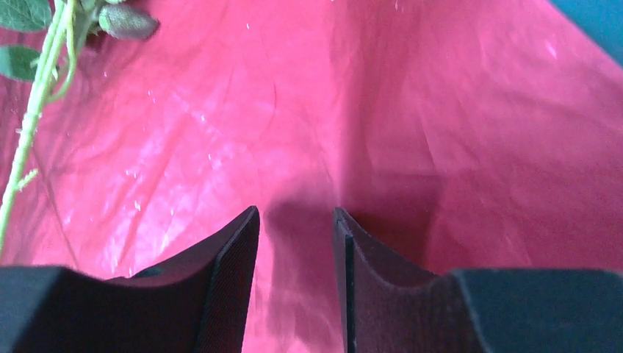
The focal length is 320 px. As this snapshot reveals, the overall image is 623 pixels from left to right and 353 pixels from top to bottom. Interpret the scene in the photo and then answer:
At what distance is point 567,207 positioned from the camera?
0.127 metres

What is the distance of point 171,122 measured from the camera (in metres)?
0.173

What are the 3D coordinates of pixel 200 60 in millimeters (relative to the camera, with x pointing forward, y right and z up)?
(171, -59, 62)

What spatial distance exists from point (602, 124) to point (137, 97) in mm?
225

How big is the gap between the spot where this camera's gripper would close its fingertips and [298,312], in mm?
48

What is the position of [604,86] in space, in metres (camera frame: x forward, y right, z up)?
(0.127, 0.119, 0.036)

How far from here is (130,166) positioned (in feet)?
0.586

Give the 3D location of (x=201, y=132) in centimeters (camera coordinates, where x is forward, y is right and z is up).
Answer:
(16.8, -5.7, 2.2)

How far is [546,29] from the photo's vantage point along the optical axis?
132mm

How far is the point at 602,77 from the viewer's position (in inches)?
4.99

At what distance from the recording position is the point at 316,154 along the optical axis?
153 mm

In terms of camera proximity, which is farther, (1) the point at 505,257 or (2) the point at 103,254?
(2) the point at 103,254

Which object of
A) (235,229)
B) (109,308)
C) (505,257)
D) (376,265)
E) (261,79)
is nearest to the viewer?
(109,308)

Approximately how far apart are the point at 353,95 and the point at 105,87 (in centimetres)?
14.8

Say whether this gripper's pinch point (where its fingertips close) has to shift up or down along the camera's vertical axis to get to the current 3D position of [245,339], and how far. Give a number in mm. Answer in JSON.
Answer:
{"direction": "down", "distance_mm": 63}

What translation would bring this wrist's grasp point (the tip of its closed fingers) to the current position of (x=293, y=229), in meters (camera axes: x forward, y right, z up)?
(0.006, -0.002, -0.007)

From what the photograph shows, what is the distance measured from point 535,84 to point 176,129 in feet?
0.569

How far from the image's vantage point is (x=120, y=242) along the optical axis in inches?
6.98

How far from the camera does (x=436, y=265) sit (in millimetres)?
138

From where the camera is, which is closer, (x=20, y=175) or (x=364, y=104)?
(x=364, y=104)

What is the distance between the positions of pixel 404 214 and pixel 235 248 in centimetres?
7.9

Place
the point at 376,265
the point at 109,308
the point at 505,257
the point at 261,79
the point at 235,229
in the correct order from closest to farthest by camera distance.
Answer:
the point at 109,308 < the point at 376,265 < the point at 235,229 < the point at 505,257 < the point at 261,79

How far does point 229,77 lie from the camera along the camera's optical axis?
16.6cm

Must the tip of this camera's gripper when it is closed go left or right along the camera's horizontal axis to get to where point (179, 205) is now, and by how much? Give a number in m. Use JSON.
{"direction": "left", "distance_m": 0.063}

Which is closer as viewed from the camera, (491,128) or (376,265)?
(376,265)

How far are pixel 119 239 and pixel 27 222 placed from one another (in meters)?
0.074
